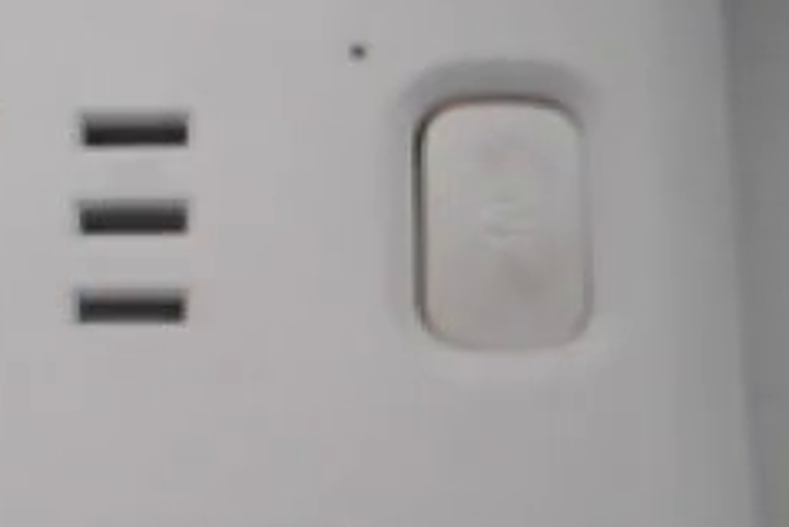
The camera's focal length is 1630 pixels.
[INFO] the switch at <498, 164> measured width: 0.011 meters
